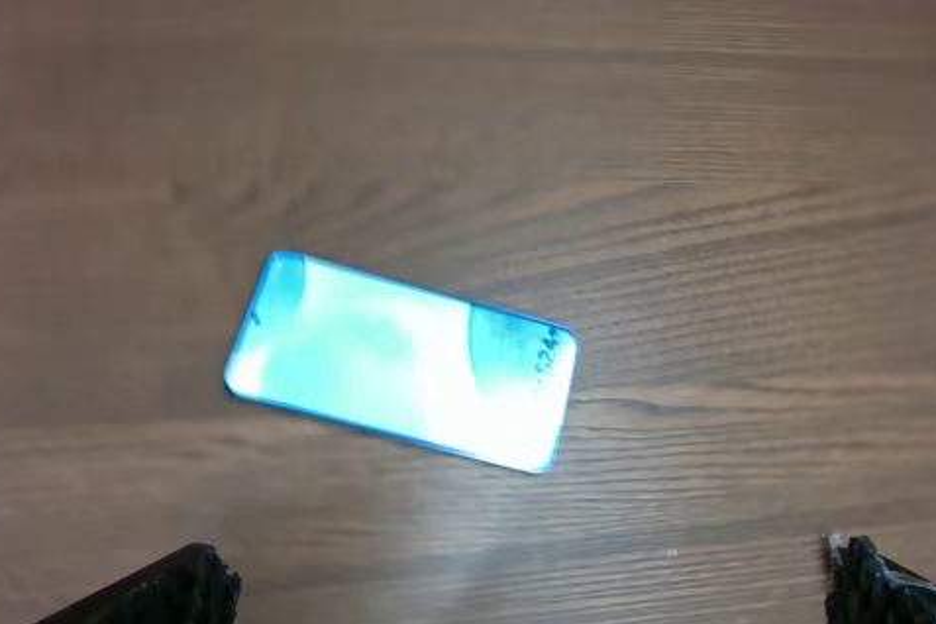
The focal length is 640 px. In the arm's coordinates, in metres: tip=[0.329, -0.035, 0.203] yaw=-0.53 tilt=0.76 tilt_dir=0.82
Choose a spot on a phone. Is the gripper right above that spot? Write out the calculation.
Phone: at (373, 354)
Where the gripper would land: (443, 549)
Offset right in the image ~ -0.037 m
Offset up in the image ~ 0.089 m
Image right, in the arm's axes = (cos(yaw), sin(yaw)) = (cos(-0.53), sin(-0.53)) = (0.863, -0.506)
Image up, in the arm's axes = (-sin(yaw), cos(yaw)) = (0.506, 0.863)
Move = offset right * image right + offset up * image up = -0.037 * (0.863, -0.506) + 0.089 * (0.506, 0.863) = (0.013, 0.096) m
Goal = tip + move = (0.329, -0.035) + (0.013, 0.096) = (0.342, 0.061) m
Length of the move = sqrt(0.013**2 + 0.096**2) = 0.097 m
Lined up (within 0.02 m)? 0.097 >= 0.02, so no
